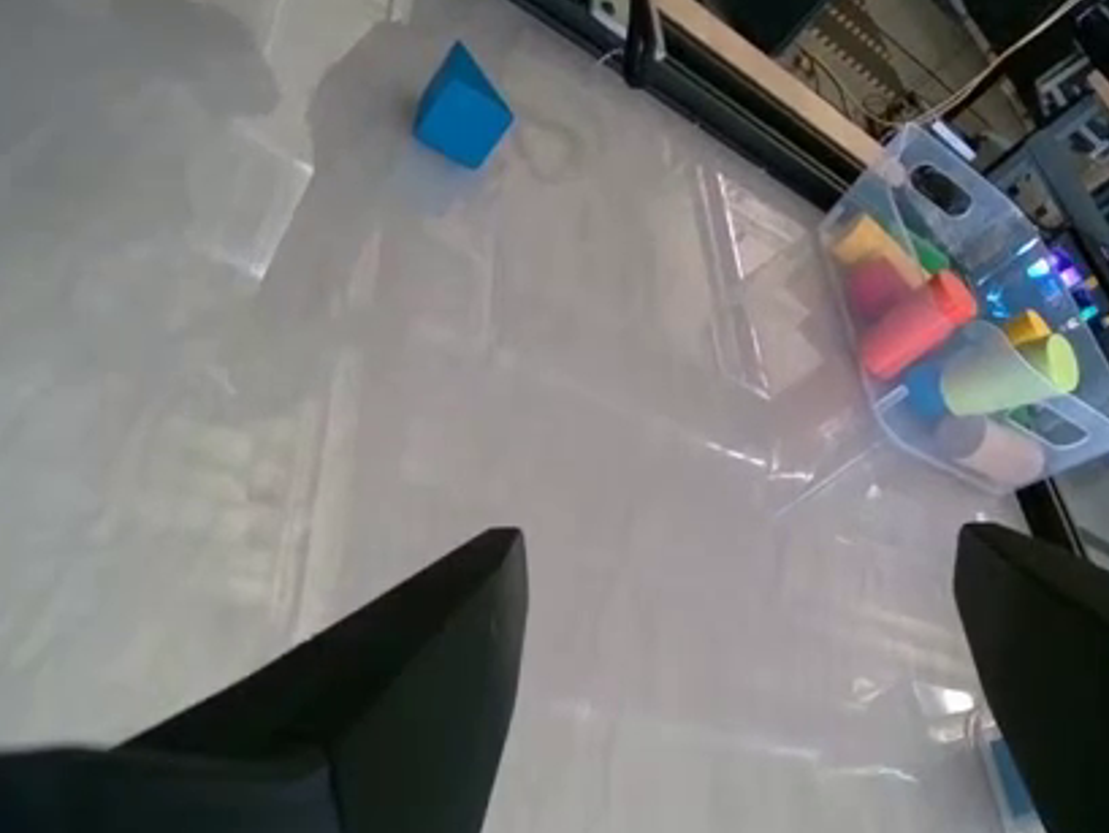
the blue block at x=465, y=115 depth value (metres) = 0.334
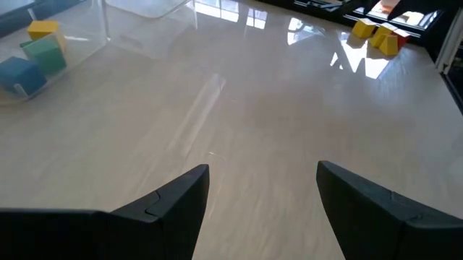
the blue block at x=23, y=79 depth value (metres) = 0.261
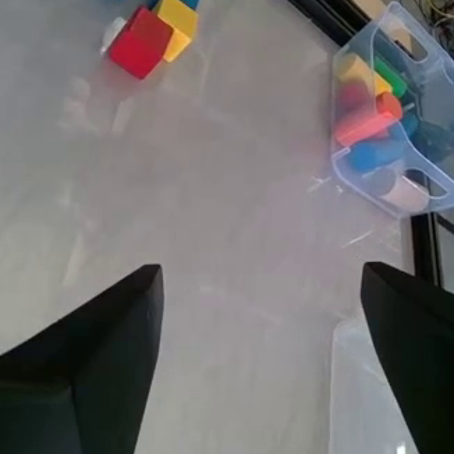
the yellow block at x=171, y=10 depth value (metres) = 0.321
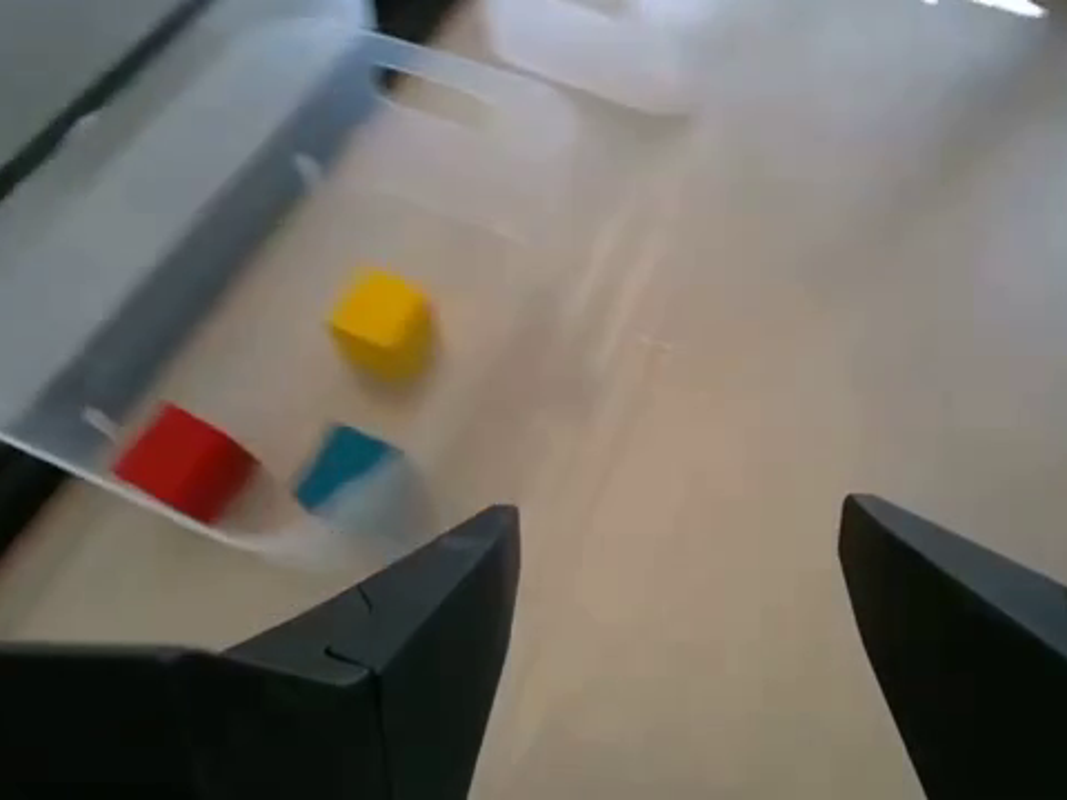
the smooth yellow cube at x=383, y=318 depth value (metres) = 0.272
